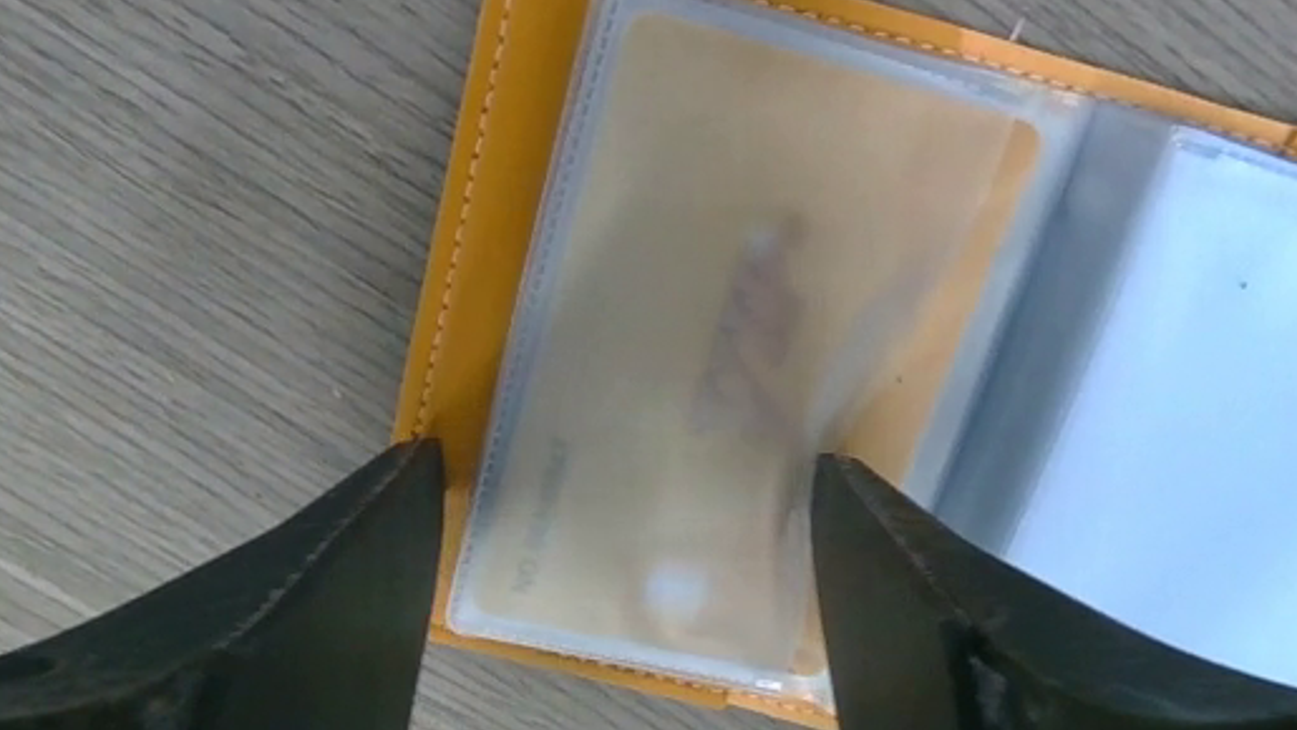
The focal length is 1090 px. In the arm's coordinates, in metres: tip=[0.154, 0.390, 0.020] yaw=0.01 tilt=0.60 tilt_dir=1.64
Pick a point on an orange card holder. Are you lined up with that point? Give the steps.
Orange card holder: pixel (716, 114)
Where the gripper would land if lowered straight down: (616, 473)
Error right in the image ≈ 0.012 m
Error up in the image ≈ 0.049 m
Image right, in the arm's axes = (cos(yaw), sin(yaw)) = (cos(0.01), sin(0.01)) = (1.000, 0.010)
Image up, in the arm's axes = (-sin(yaw), cos(yaw)) = (-0.010, 1.000)
Move = error right * image right + error up * image up = 0.012 * (1.000, 0.010) + 0.049 * (-0.010, 1.000) = (0.012, 0.049) m
New position = tip + move = (0.154, 0.390) + (0.012, 0.049) = (0.166, 0.439) m
Length of the move = sqrt(0.012^2 + 0.049^2) = 0.050 m
Lined up (within 0.02 m)? 0.050 >= 0.02, so no
